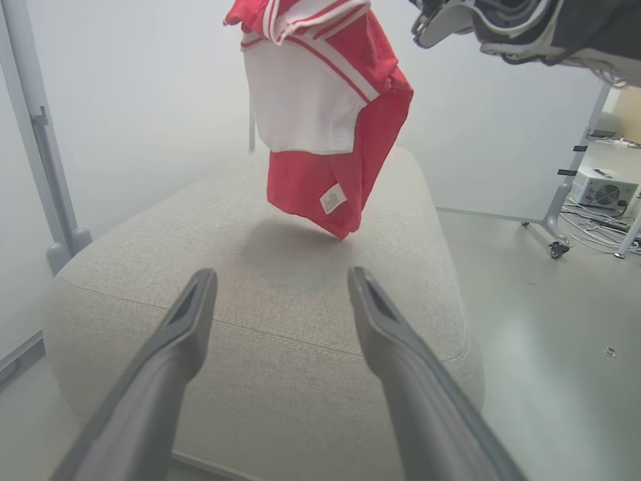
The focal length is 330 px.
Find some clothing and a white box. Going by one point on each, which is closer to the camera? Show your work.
Clothing: at (321, 118), depth ≈ 31.0 cm
White box: at (601, 189), depth ≈ 180.2 cm
Depths: 31.0 < 180.2
Closer: clothing
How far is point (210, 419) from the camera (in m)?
0.383
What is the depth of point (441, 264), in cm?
45.0
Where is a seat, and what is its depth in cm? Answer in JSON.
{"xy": [260, 319], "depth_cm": 35.3}
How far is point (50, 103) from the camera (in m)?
0.626
